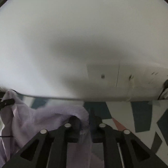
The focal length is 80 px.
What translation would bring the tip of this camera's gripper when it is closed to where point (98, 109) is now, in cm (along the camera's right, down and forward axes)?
(4.3, 4.1, 12.2)

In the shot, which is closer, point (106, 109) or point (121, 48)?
point (121, 48)

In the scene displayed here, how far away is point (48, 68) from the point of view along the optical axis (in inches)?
7.95

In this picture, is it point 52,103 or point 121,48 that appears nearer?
point 121,48

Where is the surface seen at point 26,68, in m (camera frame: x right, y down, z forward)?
(-0.187, -0.051, 0.208)

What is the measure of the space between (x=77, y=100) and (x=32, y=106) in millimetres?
211

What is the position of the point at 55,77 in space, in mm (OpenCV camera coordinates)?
(-84, -21, 227)

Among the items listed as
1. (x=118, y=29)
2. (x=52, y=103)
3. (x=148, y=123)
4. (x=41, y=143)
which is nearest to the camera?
(x=41, y=143)

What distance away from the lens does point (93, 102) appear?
273 millimetres

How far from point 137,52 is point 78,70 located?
0.484 ft

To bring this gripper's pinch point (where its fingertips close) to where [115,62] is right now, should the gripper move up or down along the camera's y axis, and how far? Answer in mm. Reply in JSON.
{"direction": "up", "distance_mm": 92}

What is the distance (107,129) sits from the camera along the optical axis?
0.064m

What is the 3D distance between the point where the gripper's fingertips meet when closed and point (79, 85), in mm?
120

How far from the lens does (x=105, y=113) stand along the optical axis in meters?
0.234

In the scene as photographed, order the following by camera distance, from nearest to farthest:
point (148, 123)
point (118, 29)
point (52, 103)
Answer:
point (118, 29)
point (148, 123)
point (52, 103)

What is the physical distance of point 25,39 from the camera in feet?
0.430

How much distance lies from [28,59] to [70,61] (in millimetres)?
128

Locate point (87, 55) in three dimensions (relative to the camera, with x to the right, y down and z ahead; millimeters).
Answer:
(7, -62, 162)

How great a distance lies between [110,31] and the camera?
0.379 feet

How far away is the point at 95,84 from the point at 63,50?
0.418 ft

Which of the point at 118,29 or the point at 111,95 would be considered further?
the point at 111,95

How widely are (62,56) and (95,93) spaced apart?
15.4 cm

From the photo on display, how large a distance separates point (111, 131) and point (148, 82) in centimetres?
21.7

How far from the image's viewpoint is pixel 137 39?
0.113 meters

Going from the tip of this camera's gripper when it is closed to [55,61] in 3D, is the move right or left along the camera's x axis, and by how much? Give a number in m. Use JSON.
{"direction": "left", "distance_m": 0.074}

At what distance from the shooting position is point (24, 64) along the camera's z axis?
0.634ft

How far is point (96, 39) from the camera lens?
0.133 m
